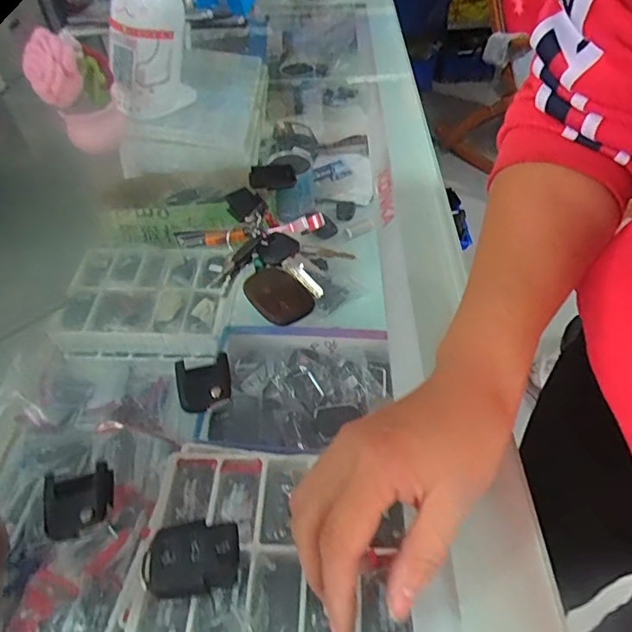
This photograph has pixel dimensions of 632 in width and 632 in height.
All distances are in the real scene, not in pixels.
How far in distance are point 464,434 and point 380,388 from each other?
0.41 meters

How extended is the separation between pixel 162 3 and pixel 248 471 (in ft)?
1.57

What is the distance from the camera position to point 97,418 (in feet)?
1.97

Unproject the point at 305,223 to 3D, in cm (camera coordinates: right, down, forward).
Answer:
(-0.9, -7.7, 40.3)

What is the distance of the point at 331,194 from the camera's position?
2.953ft

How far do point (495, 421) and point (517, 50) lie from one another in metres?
1.70

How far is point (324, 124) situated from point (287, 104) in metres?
0.14

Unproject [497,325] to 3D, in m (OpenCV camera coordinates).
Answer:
(0.090, 0.004, 0.239)

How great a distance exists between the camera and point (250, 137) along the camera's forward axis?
90.2cm

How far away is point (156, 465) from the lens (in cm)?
54.2

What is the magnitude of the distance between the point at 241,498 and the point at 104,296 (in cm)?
36.6

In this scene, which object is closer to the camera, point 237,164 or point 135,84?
point 135,84

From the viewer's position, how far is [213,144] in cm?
84.4

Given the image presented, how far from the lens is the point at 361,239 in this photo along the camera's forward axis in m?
0.85

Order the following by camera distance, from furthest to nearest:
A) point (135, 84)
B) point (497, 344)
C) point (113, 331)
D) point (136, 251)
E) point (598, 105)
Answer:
point (136, 251) → point (113, 331) → point (135, 84) → point (598, 105) → point (497, 344)

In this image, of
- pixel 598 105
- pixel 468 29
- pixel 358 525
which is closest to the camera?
pixel 358 525

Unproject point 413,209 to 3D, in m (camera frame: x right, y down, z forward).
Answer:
(0.092, -0.101, 0.455)

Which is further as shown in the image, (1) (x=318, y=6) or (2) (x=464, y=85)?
(2) (x=464, y=85)

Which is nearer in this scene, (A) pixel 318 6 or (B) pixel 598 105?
(B) pixel 598 105

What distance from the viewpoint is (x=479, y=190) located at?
1.75 m

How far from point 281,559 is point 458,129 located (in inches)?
68.30

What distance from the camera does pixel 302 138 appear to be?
100.5 centimetres

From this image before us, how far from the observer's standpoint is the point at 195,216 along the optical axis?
734 mm
